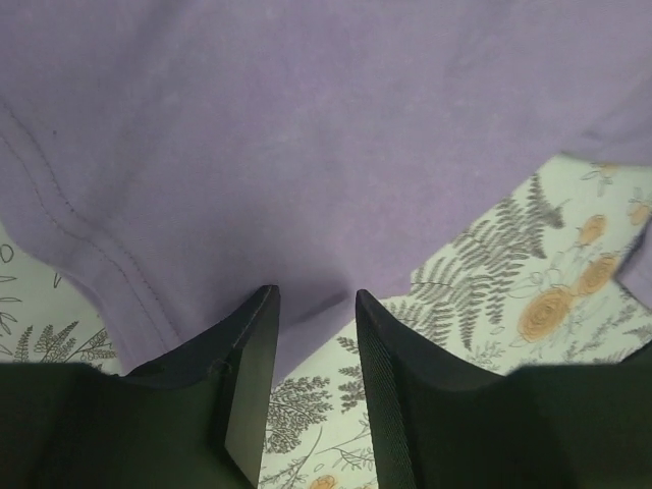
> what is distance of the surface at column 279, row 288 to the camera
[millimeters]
161mm
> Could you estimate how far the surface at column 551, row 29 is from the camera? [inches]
6in
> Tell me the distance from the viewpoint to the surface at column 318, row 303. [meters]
0.17m
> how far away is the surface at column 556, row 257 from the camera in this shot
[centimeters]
22cm
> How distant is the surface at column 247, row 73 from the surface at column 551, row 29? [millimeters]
110mm
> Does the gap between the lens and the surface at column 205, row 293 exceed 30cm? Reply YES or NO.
NO
